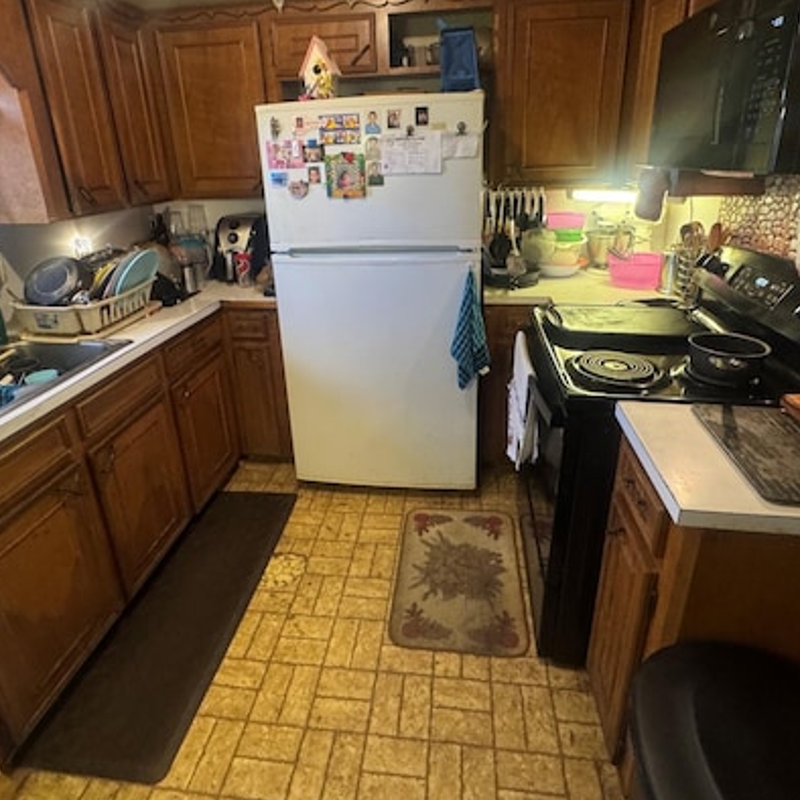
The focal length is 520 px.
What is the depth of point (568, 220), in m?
2.62
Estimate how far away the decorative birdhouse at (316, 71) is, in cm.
214.1
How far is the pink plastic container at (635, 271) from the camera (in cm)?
228.3
